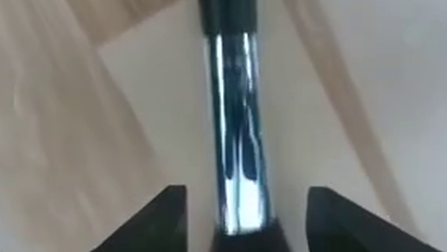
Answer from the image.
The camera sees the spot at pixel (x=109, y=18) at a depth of 11.9cm.
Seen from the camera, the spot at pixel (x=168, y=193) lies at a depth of 10.1cm.
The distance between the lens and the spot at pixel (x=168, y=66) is 12.3cm.
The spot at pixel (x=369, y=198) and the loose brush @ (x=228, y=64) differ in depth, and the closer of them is the loose brush @ (x=228, y=64).
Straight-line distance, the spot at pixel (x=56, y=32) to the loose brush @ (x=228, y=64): 4.3cm.
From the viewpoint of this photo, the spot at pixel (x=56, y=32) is 12.0cm away.
